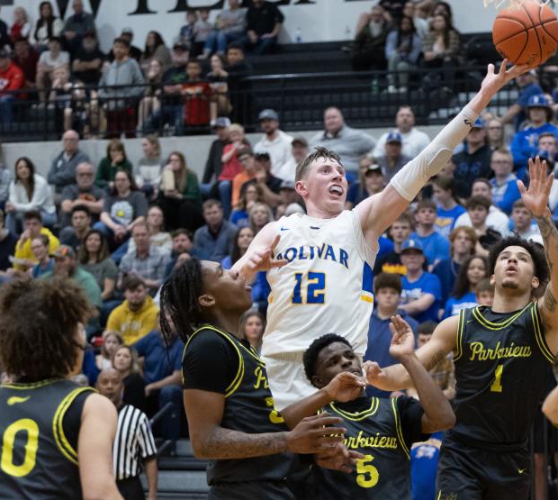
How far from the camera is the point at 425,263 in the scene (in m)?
13.3

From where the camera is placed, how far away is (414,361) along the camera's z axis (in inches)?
243

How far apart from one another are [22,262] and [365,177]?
14.1 ft

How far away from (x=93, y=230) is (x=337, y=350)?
9.93 metres

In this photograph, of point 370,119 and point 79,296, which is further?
point 370,119

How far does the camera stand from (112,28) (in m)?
24.2

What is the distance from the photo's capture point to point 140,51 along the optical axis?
22.6 metres

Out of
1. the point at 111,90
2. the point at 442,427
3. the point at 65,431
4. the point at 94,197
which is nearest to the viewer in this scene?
the point at 65,431

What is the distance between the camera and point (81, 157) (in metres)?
18.3

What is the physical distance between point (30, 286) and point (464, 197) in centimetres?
1025

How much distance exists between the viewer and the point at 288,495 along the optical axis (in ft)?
19.2

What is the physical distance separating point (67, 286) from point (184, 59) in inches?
643

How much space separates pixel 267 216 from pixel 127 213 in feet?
9.82

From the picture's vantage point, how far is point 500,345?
285 inches

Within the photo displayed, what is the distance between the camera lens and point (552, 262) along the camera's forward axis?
688cm

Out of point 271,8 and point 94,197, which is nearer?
point 94,197

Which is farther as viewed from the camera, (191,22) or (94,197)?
(191,22)

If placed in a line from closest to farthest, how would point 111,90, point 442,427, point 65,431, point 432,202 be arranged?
point 65,431 < point 442,427 < point 432,202 < point 111,90

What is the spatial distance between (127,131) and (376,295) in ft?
29.3

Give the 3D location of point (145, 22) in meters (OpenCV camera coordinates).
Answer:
(-2.31, -3.93, 24.06)

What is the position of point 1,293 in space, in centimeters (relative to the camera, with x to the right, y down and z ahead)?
(-99, 16, 495)

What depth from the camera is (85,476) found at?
4574 mm

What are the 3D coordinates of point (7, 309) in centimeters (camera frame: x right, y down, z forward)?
(-96, 21, 488)
